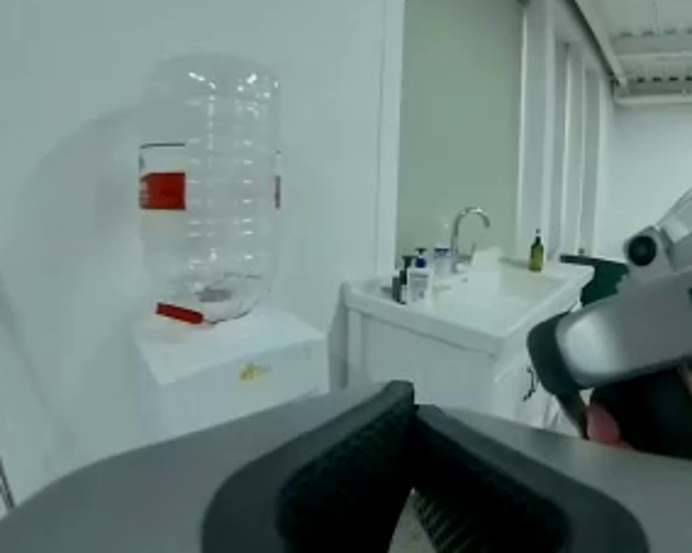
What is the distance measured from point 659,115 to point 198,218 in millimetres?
5683

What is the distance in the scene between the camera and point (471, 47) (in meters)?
1.636

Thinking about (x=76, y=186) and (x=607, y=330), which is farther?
(x=76, y=186)

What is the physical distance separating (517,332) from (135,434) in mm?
912

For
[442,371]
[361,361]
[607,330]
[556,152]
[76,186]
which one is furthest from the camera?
[556,152]

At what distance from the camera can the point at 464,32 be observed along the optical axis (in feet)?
5.173

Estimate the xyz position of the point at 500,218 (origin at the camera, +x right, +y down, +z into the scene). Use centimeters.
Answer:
(96.9, -35.9, 215.4)

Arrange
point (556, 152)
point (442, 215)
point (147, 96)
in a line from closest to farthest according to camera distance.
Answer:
1. point (147, 96)
2. point (442, 215)
3. point (556, 152)

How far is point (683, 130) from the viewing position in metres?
3.359

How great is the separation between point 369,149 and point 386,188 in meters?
0.146

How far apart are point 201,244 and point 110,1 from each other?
530mm

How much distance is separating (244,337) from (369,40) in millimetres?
938

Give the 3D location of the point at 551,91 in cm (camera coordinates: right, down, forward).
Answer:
(145.1, -131.8, 215.4)

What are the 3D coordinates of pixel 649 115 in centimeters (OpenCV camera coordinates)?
(407.1, -211.8, 364.1)

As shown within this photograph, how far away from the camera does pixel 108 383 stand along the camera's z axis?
0.726 m

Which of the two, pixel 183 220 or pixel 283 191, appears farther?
pixel 283 191

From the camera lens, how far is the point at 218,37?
0.720 m

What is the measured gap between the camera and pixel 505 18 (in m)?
1.881

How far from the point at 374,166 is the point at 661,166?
4.927m

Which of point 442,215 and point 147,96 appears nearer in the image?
point 147,96

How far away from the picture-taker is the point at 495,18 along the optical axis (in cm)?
179.2

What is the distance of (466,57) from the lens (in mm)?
1624

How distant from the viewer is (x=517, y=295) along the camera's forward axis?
1.485m
